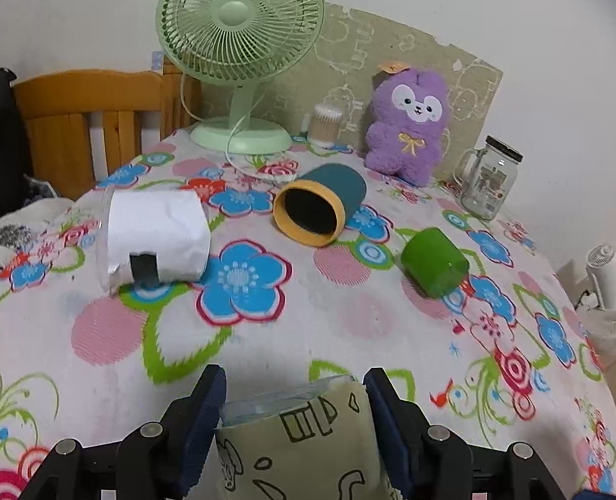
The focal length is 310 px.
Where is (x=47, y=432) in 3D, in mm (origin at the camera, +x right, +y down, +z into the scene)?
(-147, 96, 100)

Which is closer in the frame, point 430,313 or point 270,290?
point 270,290

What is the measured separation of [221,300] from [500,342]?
257mm

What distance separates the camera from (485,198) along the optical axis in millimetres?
457

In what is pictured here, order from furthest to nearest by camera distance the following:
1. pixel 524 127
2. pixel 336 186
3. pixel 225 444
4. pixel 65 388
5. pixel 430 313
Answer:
pixel 524 127 > pixel 336 186 > pixel 430 313 > pixel 65 388 > pixel 225 444

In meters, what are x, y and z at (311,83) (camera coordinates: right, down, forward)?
(0.011, -0.322, 0.524)

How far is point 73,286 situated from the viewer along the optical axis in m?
0.185

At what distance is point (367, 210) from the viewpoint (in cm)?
37.7

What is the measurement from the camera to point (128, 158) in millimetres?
596

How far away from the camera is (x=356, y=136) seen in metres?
0.577

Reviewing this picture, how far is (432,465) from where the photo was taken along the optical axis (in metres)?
0.062

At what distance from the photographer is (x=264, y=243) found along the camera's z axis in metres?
0.276

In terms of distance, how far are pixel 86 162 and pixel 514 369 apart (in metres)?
0.917

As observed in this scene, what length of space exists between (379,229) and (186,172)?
0.250m

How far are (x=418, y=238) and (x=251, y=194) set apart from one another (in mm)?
188

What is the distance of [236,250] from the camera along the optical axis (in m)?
0.260

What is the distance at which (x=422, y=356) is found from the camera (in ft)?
0.692

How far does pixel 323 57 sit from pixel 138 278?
1.688ft

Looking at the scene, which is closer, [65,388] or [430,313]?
[65,388]

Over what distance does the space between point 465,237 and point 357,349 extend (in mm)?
287

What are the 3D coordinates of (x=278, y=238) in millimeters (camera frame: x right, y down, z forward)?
(-28, -11, 286)

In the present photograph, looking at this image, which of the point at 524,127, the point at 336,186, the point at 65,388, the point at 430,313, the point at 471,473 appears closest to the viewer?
the point at 471,473

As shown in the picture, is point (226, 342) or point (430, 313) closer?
point (226, 342)
